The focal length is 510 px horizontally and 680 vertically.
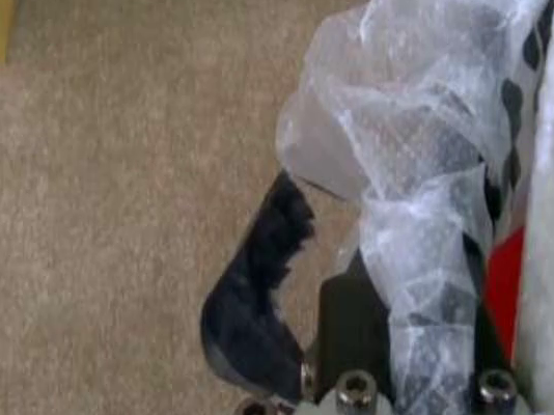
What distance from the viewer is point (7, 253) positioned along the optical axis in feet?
1.438

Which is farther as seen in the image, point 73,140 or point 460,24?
point 73,140

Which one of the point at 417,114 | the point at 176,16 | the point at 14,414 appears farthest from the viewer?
the point at 176,16

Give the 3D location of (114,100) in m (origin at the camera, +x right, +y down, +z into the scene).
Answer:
(-0.146, -0.072, 0.498)

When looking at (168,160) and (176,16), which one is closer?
(168,160)

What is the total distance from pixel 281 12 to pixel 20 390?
1.176ft

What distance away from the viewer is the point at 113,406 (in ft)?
1.318

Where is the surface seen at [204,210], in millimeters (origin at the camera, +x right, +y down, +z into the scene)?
(-62, 3, 466)

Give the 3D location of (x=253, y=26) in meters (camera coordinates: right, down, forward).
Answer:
(-0.021, -0.138, 0.544)

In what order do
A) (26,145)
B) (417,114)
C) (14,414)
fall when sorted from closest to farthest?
(417,114) < (14,414) < (26,145)

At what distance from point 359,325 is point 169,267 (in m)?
0.353

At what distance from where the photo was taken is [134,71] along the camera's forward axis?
1.676ft

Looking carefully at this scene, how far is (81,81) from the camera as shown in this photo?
19.76 inches

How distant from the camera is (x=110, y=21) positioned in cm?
52.9

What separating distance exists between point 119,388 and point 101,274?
75 millimetres

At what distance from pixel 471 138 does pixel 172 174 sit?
388 millimetres

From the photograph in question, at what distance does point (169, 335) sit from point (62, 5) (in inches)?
10.68

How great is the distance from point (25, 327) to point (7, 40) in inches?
8.26

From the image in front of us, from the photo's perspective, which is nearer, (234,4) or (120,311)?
(120,311)

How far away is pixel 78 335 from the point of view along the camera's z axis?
0.419m

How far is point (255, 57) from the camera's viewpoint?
531 millimetres

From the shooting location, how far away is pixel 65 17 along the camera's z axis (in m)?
0.526

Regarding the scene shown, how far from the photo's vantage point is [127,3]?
53.8cm
